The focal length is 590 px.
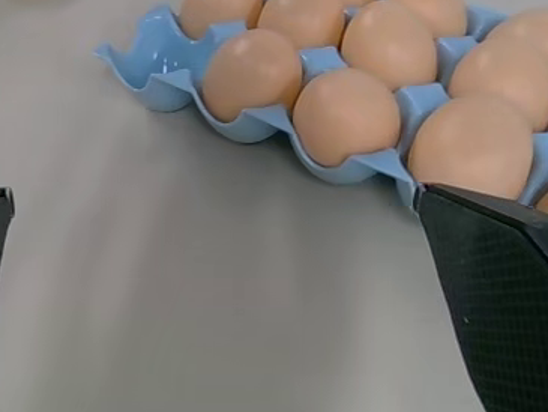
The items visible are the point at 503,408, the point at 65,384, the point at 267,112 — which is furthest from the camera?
the point at 267,112

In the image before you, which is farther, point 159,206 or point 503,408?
point 159,206

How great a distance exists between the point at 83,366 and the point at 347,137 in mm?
121

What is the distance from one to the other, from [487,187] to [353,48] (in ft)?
0.28

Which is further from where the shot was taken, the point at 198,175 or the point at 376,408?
the point at 198,175

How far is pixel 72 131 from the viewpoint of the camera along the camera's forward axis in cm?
26.4

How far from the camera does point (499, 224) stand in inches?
3.31

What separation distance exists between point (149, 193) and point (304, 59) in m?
0.09

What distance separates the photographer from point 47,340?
0.19 metres

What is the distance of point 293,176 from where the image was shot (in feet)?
0.85

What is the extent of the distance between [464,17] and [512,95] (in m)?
0.07

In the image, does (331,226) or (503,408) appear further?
(331,226)

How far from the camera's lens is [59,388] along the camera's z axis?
0.592 ft

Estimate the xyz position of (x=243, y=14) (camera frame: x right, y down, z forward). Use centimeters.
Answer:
(-1.5, -9.5, 28.9)

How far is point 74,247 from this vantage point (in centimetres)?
21.9

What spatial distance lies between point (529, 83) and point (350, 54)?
0.231 feet

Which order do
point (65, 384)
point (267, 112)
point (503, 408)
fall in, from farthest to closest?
point (267, 112) → point (65, 384) → point (503, 408)

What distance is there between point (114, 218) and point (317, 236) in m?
0.08

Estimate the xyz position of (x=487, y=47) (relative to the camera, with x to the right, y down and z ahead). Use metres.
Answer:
(0.088, -0.067, 0.258)

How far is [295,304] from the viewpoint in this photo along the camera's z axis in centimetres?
21.2

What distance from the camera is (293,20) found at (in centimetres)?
27.2

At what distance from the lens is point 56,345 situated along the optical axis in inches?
7.50

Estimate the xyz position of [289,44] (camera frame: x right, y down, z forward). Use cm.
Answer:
(0.6, -6.9, 25.1)
